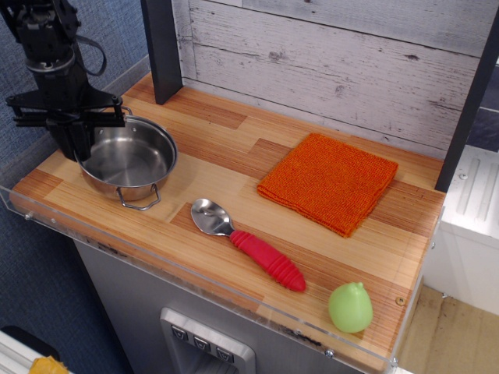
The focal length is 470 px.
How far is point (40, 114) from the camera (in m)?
0.443
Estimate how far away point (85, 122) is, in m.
0.434
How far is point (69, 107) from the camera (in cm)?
42.3
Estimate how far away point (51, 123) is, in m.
0.433
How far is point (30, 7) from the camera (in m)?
0.343
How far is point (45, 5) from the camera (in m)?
0.345
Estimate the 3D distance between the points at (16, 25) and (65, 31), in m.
0.036
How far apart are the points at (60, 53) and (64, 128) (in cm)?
8.6
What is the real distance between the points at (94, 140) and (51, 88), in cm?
8.4
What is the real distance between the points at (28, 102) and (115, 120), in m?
0.077
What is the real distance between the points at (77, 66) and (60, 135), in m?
0.066
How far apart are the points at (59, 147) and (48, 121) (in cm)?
3.2
